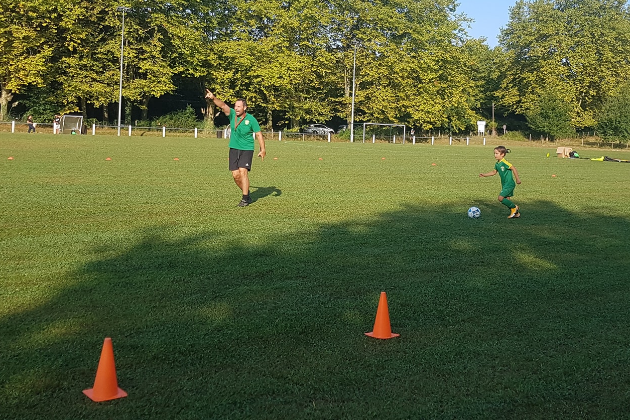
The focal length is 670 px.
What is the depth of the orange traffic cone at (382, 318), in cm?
546.5
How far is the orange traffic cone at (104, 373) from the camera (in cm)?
407.0
